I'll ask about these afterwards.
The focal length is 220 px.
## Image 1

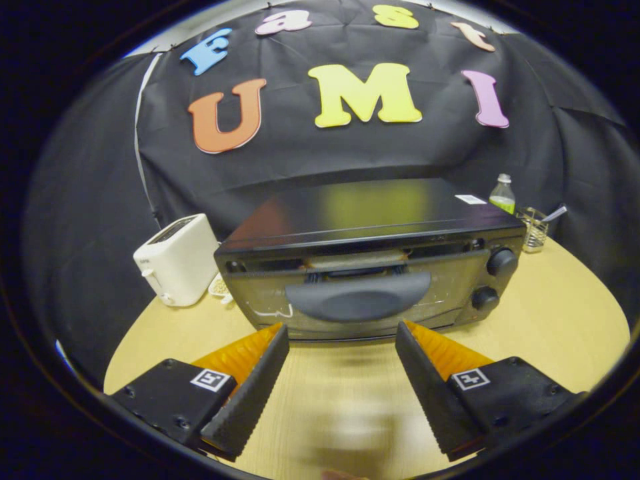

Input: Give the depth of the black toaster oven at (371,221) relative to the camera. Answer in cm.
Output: 19.6
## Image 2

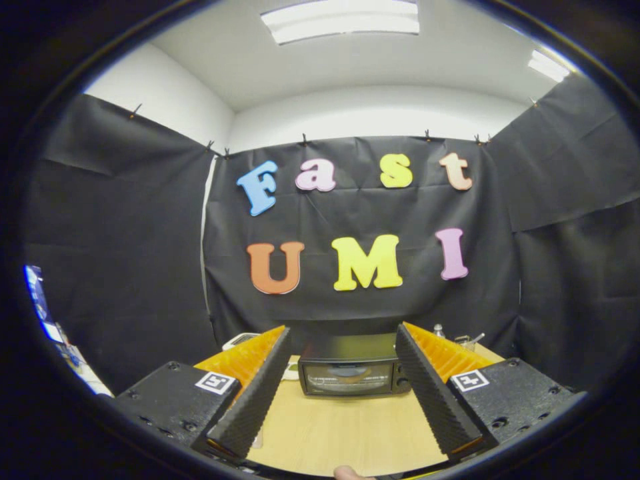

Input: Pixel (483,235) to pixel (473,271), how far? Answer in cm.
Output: 24.3
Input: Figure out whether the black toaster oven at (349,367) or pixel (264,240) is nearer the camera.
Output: black toaster oven at (349,367)
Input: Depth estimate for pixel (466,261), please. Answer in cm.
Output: 92.6
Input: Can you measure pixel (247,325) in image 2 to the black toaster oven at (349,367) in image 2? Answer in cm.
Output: 70.6
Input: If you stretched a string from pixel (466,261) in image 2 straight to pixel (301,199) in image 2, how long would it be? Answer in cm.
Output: 97.3
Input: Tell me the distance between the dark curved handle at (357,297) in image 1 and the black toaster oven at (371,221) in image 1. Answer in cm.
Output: 8.1
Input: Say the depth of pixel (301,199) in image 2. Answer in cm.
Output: 115.7
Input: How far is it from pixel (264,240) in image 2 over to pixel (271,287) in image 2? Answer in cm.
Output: 28.9
